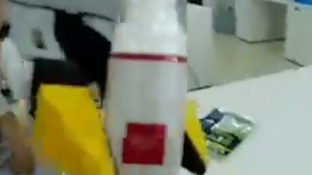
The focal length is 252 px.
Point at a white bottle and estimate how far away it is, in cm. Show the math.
Position in the image: (144, 140)
Edge pixels: (105, 105), (184, 105)
Span in pixels = 184 − 105 = 79 px
Real span ≈ 2.8 cm
Distance = focal length × real span / span in pixels = 252 × 2.8 / 79 = 8.9 cm
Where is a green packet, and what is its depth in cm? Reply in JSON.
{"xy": [222, 129], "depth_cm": 48.4}
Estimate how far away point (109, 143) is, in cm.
8.8
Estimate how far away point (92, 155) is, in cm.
8.3
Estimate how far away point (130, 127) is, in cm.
8.5
